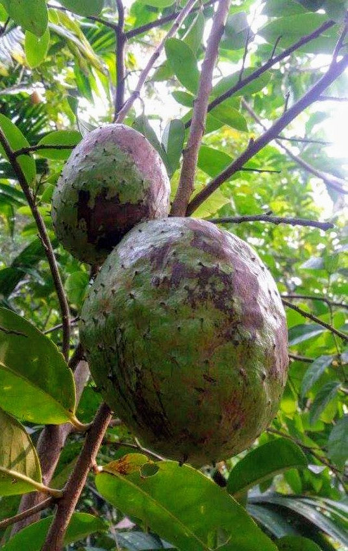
For this image, is the camera closer to the green leaf at (x=265, y=464) or not, when compared with the spot at pixel (x=165, y=466)? (Y/N)
N
Estimate the camera's range to the leaf with hole at (x=180, y=507). (in millimeters) A rough figure will do.
Approximately 531 mm
Does the spot at pixel (x=136, y=318) lie farther from the camera than the spot at pixel (x=82, y=225)? (Y/N)
N
Find the distance between the spot at pixel (x=136, y=318) and the leaf with hole at (x=180, y=507). (in millimeters) A rough figure will do.
Approximately 163 mm
For the log: distance between the green leaf at (x=265, y=464) and the spot at pixel (x=165, y=466)? (in millimeters) A rough figure will do.
Approximately 127 mm
